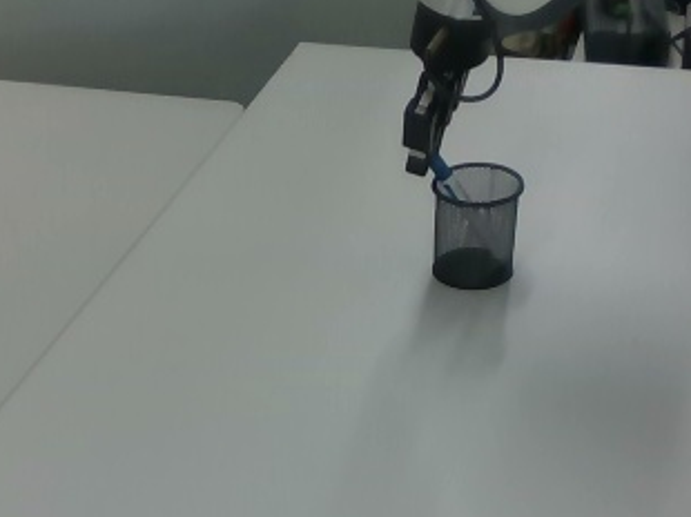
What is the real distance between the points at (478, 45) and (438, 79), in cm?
4.6
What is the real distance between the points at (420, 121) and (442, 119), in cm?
4.3
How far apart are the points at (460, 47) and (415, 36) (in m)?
0.05
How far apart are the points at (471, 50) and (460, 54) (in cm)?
1.1
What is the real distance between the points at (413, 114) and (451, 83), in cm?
5.3
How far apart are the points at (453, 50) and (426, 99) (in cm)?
5.0
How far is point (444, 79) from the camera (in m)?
1.24
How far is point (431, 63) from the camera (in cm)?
123.2
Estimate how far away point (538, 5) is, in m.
1.04
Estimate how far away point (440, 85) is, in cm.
124.0
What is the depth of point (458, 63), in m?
1.23
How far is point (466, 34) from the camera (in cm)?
120.4
